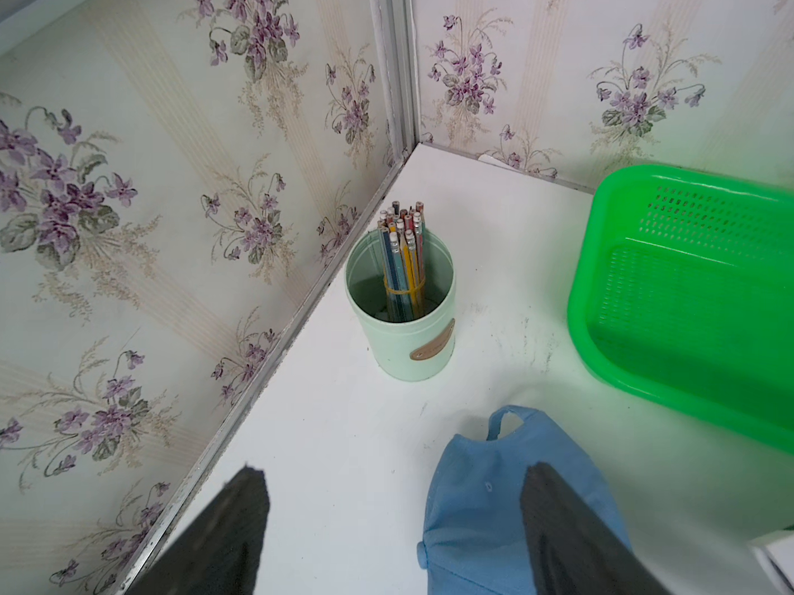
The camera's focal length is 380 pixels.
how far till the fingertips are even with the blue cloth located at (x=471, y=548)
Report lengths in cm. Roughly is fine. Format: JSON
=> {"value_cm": 12}
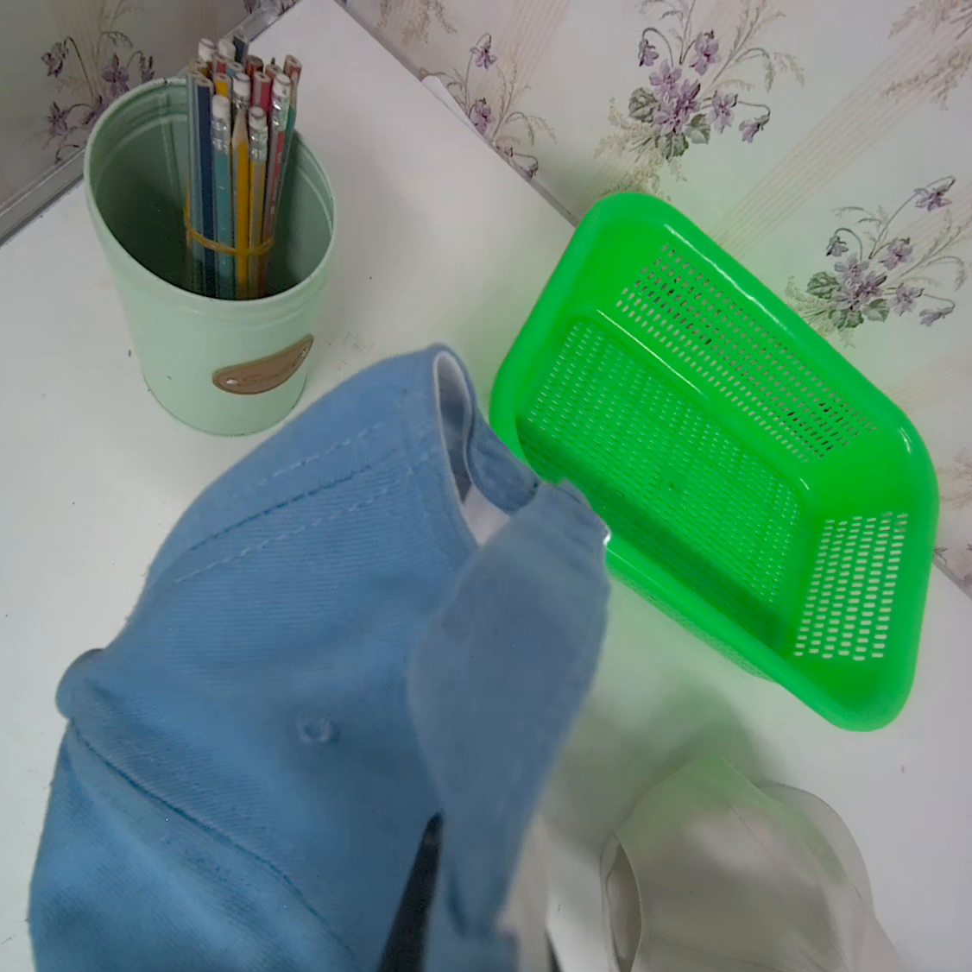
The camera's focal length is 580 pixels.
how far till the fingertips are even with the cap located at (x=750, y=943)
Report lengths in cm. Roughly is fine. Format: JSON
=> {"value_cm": 13}
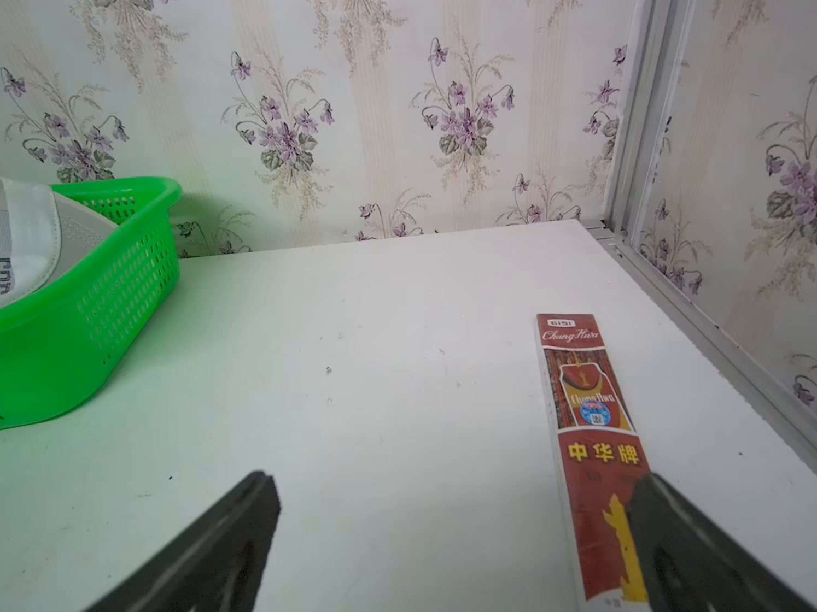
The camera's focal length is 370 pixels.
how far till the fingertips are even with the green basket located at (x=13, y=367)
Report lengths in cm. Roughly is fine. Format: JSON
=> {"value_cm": 12}
